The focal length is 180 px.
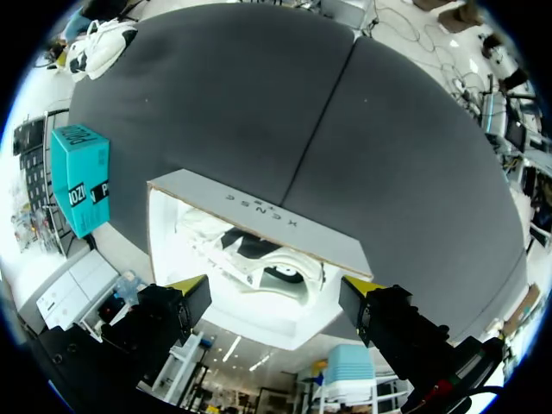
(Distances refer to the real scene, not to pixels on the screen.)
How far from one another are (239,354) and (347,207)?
2935 mm

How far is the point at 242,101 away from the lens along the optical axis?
262 millimetres

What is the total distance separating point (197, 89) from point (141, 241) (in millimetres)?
449

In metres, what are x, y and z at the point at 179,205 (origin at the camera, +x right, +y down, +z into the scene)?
(-0.206, -0.013, 0.349)

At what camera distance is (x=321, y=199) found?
0.304 m

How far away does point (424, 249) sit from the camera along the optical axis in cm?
29.9

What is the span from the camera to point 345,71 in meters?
0.214

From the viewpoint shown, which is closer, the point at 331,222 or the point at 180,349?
the point at 331,222

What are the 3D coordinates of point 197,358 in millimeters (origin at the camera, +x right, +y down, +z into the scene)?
(-1267, 2336, 1988)

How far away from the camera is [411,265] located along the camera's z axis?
31.8cm

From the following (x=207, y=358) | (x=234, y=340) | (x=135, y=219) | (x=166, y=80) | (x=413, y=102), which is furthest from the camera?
(x=207, y=358)

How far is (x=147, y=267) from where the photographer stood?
5.664 ft

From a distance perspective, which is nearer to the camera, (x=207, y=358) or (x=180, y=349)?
(x=180, y=349)

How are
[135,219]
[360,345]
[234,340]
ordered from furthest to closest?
[234,340]
[360,345]
[135,219]

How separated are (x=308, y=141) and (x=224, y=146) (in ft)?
0.471

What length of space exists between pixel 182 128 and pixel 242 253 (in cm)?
26.2

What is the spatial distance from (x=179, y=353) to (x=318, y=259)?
8.779 feet

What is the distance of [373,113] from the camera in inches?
9.18

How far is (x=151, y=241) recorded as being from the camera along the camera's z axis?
291 millimetres

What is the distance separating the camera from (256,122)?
0.273 m

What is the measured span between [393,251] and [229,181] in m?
0.354

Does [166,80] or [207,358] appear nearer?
[166,80]

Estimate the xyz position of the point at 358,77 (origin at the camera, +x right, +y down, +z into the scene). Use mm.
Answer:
(133, -219, 214)
